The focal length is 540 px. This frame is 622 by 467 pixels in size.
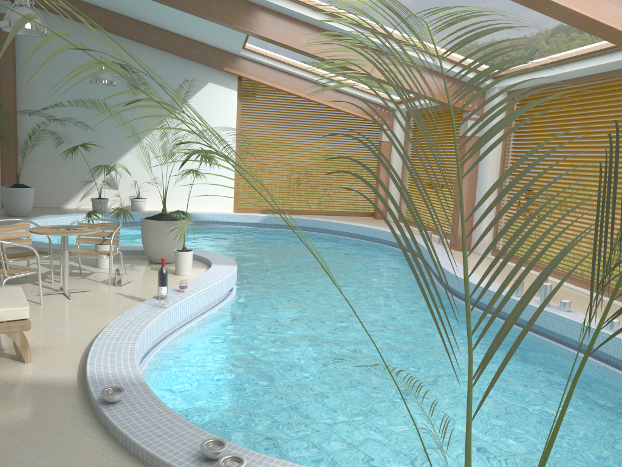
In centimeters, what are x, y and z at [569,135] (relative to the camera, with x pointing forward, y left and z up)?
(848, -407, 154)

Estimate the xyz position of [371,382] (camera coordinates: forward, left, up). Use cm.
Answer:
(466, -52, -129)

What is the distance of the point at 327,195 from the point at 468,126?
1204cm

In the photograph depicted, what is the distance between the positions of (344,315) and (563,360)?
8.10 feet

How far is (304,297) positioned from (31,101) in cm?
1003

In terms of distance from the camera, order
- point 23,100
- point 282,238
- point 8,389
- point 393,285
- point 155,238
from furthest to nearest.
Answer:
point 23,100, point 282,238, point 393,285, point 155,238, point 8,389

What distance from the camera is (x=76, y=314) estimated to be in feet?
17.3

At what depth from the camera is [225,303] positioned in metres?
6.86

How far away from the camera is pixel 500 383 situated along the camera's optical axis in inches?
188

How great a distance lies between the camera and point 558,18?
16.5ft

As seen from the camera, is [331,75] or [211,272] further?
[331,75]

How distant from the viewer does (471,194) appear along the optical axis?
10299 millimetres

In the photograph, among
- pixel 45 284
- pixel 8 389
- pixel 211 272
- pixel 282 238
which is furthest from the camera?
pixel 282 238

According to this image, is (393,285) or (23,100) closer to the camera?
(393,285)

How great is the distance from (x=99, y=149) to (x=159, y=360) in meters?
10.4

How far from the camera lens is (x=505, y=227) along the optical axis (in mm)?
1132

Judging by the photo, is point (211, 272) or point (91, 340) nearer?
point (91, 340)

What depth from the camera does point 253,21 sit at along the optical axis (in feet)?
29.8

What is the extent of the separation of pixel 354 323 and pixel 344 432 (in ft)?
8.49

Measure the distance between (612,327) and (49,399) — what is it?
507 cm

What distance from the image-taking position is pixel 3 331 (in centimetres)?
392

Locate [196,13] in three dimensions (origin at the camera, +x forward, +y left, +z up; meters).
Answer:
(8.97, 1.91, 3.66)

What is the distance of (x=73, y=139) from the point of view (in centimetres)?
1371
